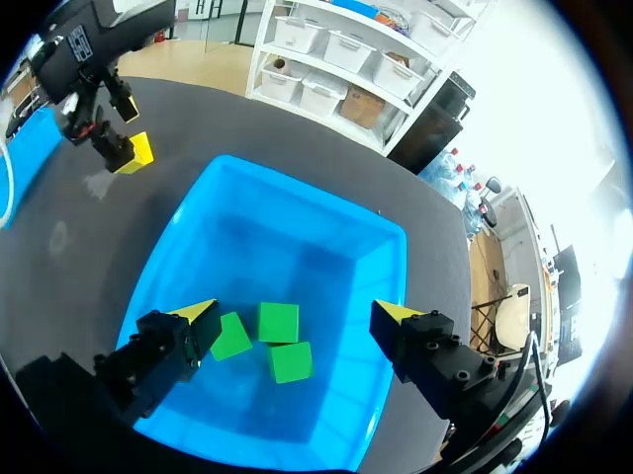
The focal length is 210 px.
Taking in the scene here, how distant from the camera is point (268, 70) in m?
1.056

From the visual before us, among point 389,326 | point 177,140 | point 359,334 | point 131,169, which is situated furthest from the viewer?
point 177,140

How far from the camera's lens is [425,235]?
0.930 feet

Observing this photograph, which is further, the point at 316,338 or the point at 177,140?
the point at 177,140

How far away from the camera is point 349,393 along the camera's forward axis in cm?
12.8

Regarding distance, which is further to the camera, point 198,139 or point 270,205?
point 198,139

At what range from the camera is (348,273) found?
21.0cm

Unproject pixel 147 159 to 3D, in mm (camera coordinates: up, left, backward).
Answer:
(88, 192, -193)

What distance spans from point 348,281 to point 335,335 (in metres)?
0.056

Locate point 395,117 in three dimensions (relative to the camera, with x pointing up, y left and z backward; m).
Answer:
(0.862, -0.683, -1.301)

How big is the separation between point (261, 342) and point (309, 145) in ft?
0.844

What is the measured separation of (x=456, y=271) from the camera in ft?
0.914

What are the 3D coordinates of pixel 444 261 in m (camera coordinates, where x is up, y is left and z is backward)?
(-0.048, -0.223, -0.277)

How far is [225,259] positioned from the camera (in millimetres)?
181

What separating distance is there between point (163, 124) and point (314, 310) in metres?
0.324

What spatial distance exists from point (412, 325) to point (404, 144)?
1544mm

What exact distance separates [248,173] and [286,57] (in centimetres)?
131.6

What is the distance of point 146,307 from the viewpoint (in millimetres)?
94

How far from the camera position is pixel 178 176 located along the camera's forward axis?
0.673ft

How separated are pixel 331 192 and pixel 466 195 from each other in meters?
1.301

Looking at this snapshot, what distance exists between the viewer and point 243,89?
1.536 m

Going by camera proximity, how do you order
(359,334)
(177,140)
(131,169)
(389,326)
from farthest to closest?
1. (177,140)
2. (131,169)
3. (359,334)
4. (389,326)

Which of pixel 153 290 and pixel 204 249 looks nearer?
pixel 153 290
